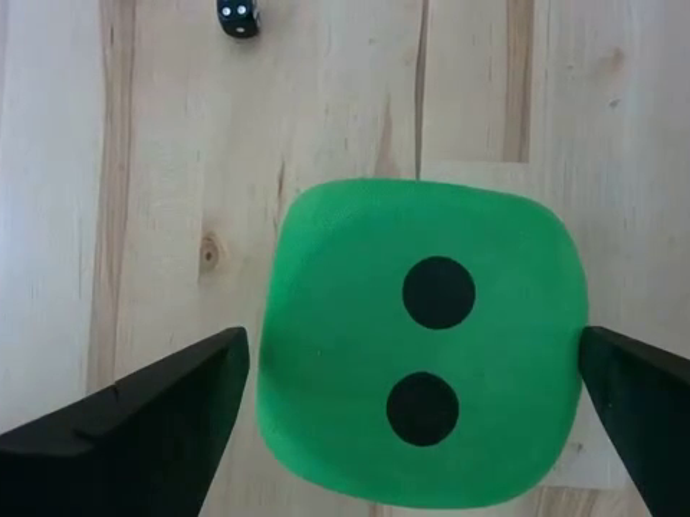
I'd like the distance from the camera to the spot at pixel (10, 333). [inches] ~7.8 inches
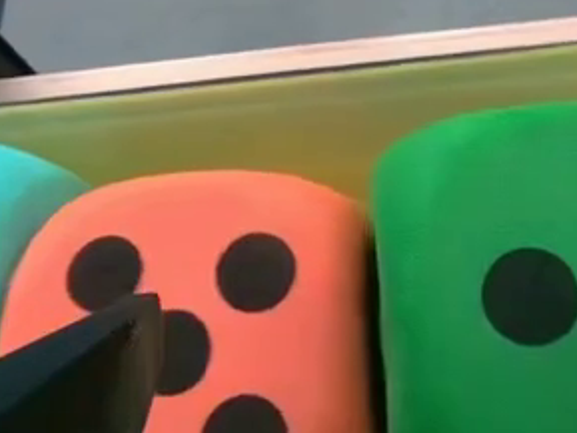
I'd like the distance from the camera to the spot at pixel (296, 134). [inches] ~7.0 inches
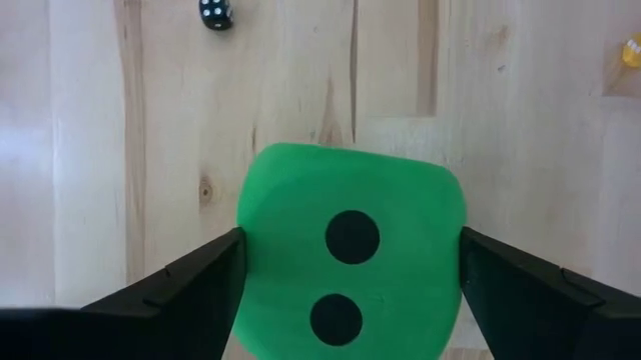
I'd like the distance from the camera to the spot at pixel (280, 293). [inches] ~4.0 inches
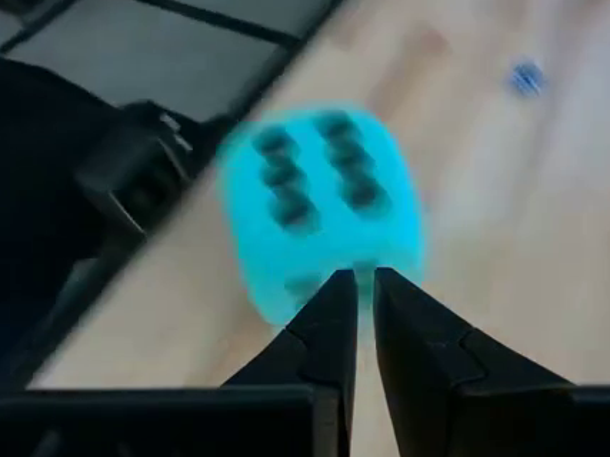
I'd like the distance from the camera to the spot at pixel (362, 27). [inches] ~14.5 inches
